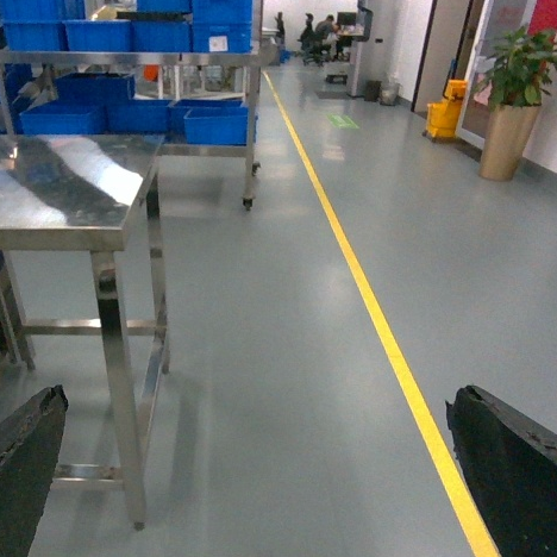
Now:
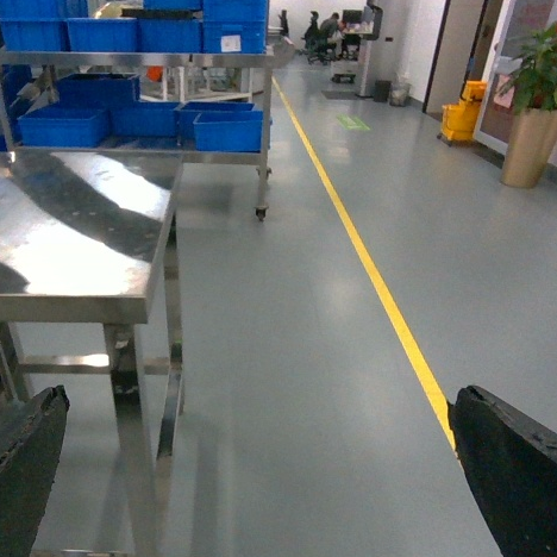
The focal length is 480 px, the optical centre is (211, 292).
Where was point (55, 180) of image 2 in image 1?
[54, 156]
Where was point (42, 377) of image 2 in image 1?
[42, 339]
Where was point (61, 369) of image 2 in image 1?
[60, 331]
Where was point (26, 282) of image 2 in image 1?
[31, 221]
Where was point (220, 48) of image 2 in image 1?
[208, 48]
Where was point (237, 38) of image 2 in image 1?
[224, 39]
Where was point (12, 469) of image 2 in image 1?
on the gripper
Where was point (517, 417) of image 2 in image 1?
on the gripper
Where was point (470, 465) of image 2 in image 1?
on the gripper
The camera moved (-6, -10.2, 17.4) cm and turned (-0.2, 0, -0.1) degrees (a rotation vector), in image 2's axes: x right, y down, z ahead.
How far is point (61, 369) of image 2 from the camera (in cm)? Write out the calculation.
Same point in image 1: (60, 331)
Lens distortion: small
Corrected for the turn = (60, 331) rotated by (0.2, 0, 0.1) degrees = (60, 329)
Disparity in y = 329 - 369 = -40 px
Pixels from centre = 329 - 292 = 37 px
Depth = (focal length * move down - pixels from centre * move ahead) / disparity = (480 * (-10.2) - 37 * 17.4) / (-40) = (-4896 - 643.8) / (-40) = -5539.8 / (-40) = 138.5 cm
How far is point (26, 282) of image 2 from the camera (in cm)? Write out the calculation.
Same point in image 1: (31, 221)
Lens distortion: small
Corrected for the turn = (31, 221) rotated by (0.2, 0, 0.1) degrees = (31, 219)
Disparity in y = 219 - 282 = -63 px
Pixels from centre = 219 - 292 = -73 px
Depth = (focal length * move down - pixels from centre * move ahead) / disparity = (480 * (-10.2) - (-73) * 17.4) / (-63) = (-4896 - (-1270.2)) / (-63) = -3625.8 / (-63) = 57.6 cm
